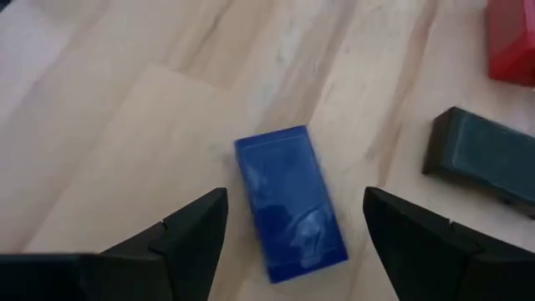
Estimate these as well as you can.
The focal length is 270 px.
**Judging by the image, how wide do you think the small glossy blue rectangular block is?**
Probably around 3.2 centimetres.

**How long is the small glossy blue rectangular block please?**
About 5.8 centimetres, I think.

